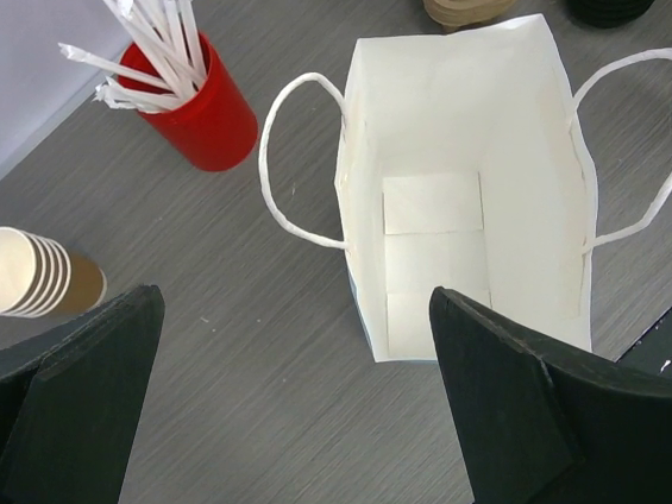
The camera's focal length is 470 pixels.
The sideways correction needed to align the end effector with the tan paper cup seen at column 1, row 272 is 0.301m to the left.
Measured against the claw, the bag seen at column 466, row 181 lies right.
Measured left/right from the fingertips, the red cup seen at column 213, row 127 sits 0.094m to the left.
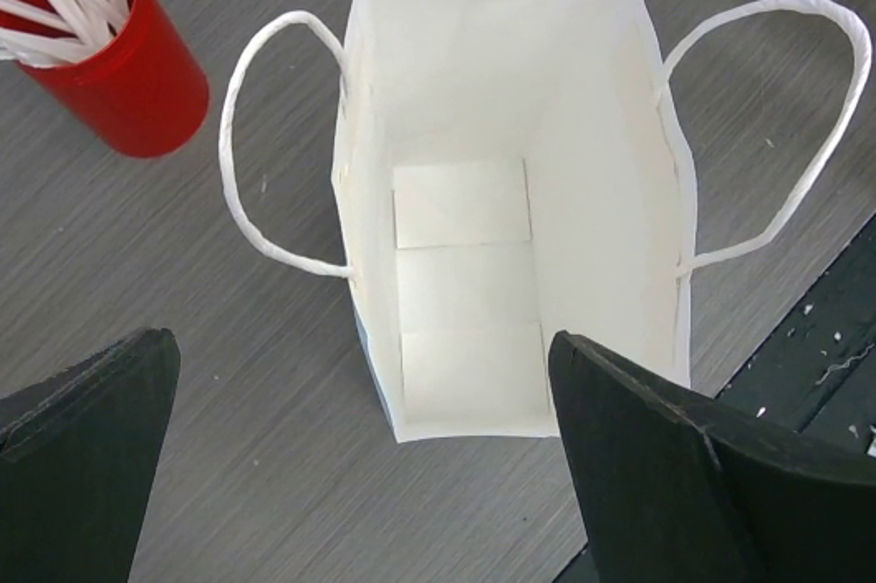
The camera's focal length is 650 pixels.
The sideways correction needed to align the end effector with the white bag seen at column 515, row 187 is 0.121m to the right.
